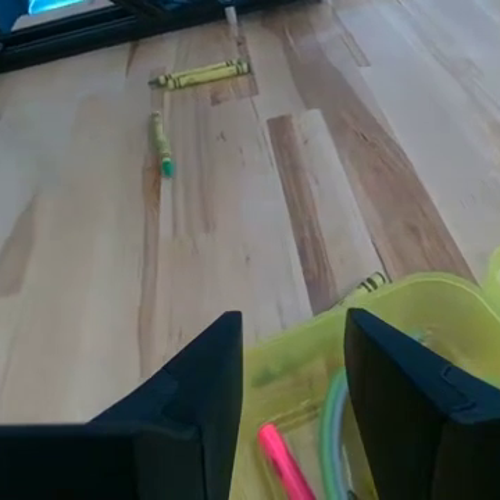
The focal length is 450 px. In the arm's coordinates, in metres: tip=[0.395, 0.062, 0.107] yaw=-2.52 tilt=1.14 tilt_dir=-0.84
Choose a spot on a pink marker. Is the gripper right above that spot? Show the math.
Pink marker: at (272, 443)
Spot straight below the gripper: (333, 472)
Gap right in the picture ≈ -0.025 m
Gap up in the picture ≈ 0.012 m
Picture right, in the arm's axes = (cos(yaw), sin(yaw)) = (cos(-2.52), sin(-2.52)) = (-0.813, -0.582)
Picture up, in the arm's axes = (-sin(yaw), cos(yaw)) = (0.582, -0.813)
Move = gap right × picture right + gap up × picture up = -0.025 × (-0.813, -0.582) + 0.012 × (0.582, -0.813) = (0.027, 0.005) m
Target = tip + move = (0.395, 0.062) + (0.027, 0.005) = (0.422, 0.067) m
Length of the move = √(0.027² + 0.005²) = 0.027 m
Lined up (within 0.02 m)? 0.027 ≥ 0.02, so no
